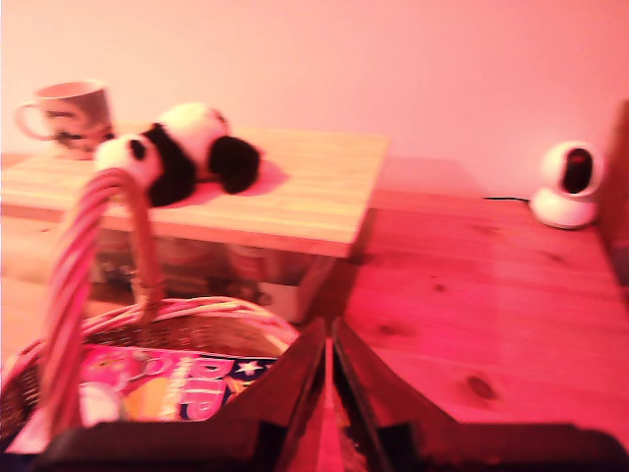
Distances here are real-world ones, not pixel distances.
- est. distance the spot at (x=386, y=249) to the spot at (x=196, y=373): 34.9 centimetres
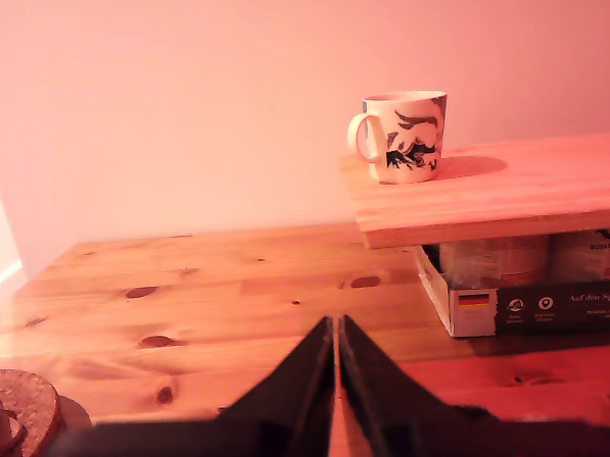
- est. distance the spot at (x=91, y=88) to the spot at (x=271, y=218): 33.0 centimetres
